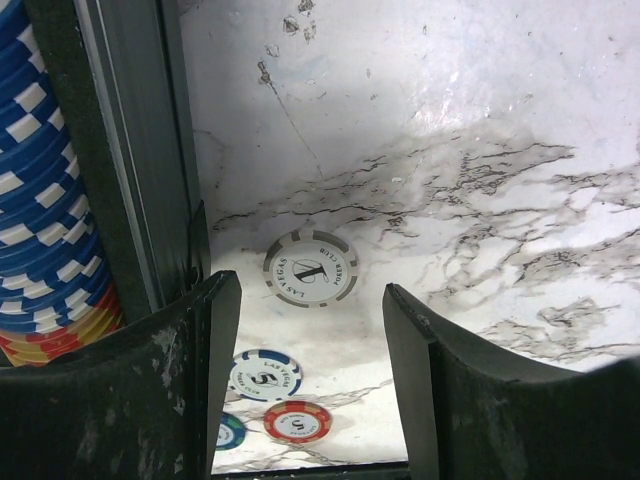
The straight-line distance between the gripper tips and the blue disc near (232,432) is 14 centimeters.
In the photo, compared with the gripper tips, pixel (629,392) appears lower.
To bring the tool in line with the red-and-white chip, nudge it left.
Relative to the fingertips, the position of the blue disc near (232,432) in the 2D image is lower.
